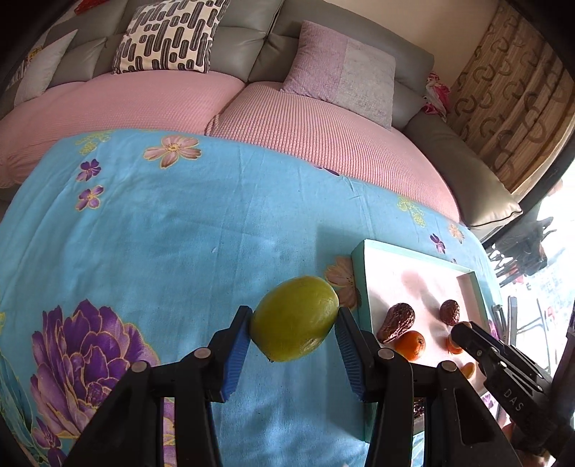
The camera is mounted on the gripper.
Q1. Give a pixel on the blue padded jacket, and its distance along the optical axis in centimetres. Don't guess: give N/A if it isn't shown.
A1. N/A

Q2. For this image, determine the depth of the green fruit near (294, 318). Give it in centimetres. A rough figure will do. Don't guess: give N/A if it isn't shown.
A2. about 10 cm

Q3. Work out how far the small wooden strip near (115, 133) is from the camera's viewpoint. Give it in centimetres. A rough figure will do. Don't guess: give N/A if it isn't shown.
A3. N/A

